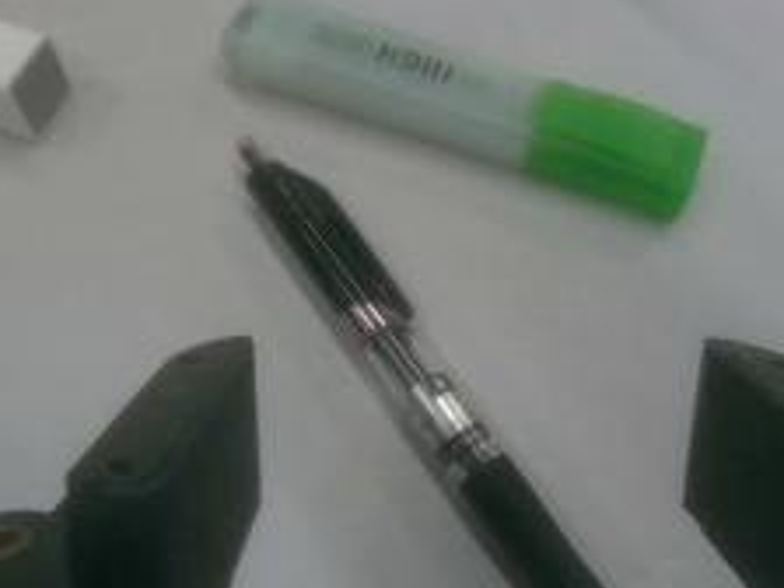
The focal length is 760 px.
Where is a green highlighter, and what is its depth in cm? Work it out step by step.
Location: (593, 141)
Edges: (233, 21), (694, 175)
Size in pixels = sqrt((694 - 233)^2 + (175 - 21)^2) = 486 px
Actual size ≈ 11.9 cm
Distance from the camera = focal length * actual size / size in pixels = 760 * 11.9 / 486 = 18.6 cm
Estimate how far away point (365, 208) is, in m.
0.186
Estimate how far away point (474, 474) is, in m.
0.151
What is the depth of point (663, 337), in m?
0.174
